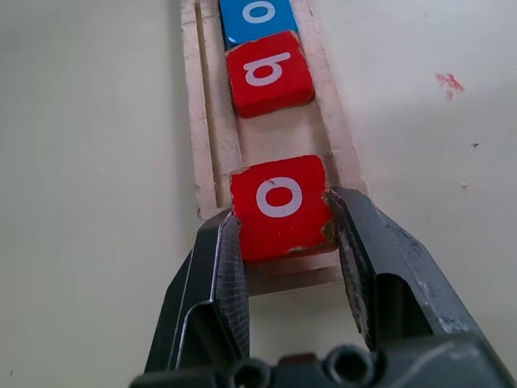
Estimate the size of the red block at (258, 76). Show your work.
Actual size ~ 3.1 cm
Opposite edges: (231, 83), (306, 64)
Size in the image = sqrt((306 - 231)**2 + (83 - 64)**2) = 77 px
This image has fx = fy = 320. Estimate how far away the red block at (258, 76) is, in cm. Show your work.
Distance = focal length * actual size / size in the image = 320 * 3.1 / 77 = 12.9 cm
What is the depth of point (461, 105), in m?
0.131
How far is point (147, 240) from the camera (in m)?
0.126
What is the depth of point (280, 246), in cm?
9.5
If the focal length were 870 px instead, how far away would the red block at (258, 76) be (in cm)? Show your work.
Distance = focal length * actual size / size in the image = 870 * 3.1 / 77 = 35.0 cm
